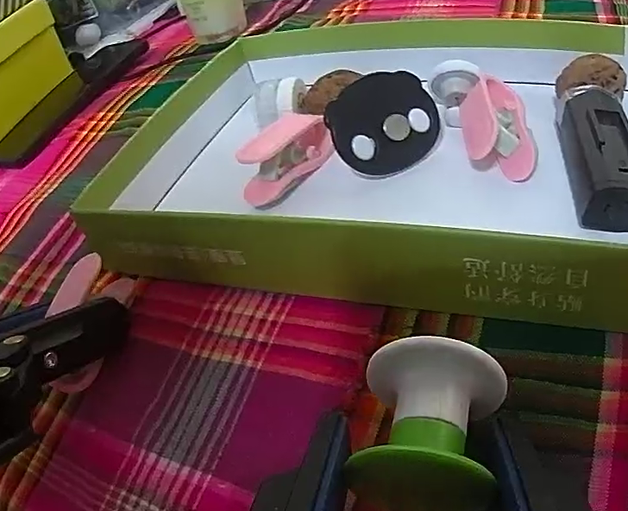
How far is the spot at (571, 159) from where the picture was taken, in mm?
174 millimetres
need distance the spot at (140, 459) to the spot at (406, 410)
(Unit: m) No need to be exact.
0.09 metres
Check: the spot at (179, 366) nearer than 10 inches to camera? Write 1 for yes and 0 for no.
1
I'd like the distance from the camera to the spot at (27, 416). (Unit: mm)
113 millimetres
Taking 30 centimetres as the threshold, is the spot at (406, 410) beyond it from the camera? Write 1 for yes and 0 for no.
0
